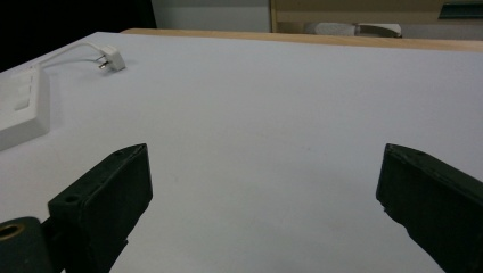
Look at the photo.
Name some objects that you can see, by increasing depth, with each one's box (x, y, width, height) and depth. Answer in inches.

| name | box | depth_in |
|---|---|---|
| white power strip | [0, 65, 50, 85] | 12.9 |
| white power plug | [100, 46, 25, 25] | 15.8 |

